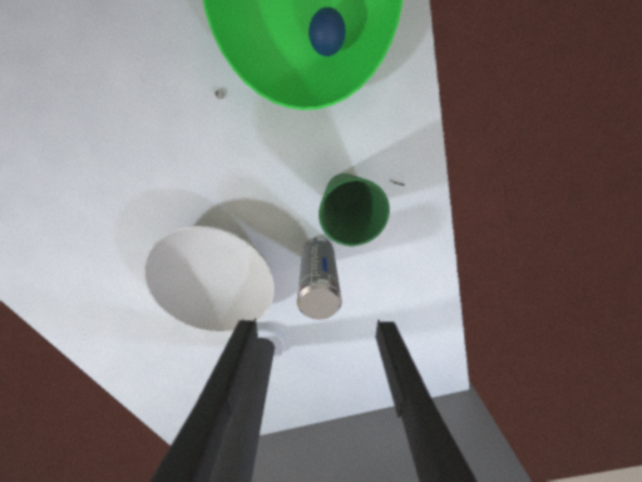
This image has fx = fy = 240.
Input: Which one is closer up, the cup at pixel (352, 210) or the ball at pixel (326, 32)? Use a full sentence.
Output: Out of the cup at pixel (352, 210) and the ball at pixel (326, 32), closest to the camera is the ball.
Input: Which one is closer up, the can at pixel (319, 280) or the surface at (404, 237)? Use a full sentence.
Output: Out of the can at pixel (319, 280) and the surface at (404, 237), closest to the camera is the can at pixel (319, 280).
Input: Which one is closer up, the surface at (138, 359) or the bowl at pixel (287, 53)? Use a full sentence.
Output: Out of the surface at (138, 359) and the bowl at pixel (287, 53), closest to the camera is the bowl at pixel (287, 53).
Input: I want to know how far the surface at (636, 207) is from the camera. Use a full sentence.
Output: In this image, the depth of the surface at (636, 207) is roughly 138.3 cm.
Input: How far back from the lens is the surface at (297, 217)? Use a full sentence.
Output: From the viewpoint of this photo, the surface at (297, 217) is 36.6 cm away.
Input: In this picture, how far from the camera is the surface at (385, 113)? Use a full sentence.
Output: The distance between the lens and the surface at (385, 113) is 30.7 cm.
